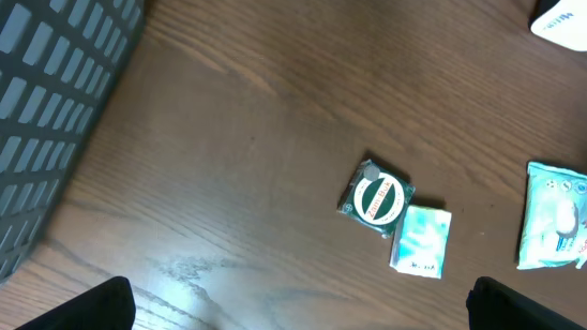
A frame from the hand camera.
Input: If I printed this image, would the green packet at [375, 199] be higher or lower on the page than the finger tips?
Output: The green packet at [375, 199] is higher in the image.
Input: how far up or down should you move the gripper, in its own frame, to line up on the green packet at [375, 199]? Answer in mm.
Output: The up/down move of the end effector in its own frame that lines it up with the green packet at [375, 199] is 117 millimeters down.
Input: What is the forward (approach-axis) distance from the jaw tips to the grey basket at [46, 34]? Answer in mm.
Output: 158 millimeters.
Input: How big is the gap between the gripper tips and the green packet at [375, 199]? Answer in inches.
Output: Distance is 11.6 inches.
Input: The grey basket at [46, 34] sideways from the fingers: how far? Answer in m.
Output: 0.156 meters to the left to line up with the grey basket at [46, 34].
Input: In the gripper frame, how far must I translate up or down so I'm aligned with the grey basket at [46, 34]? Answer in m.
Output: In the gripper's frame, the vertical correction needed to align with the grey basket at [46, 34] is 0.057 meters up.
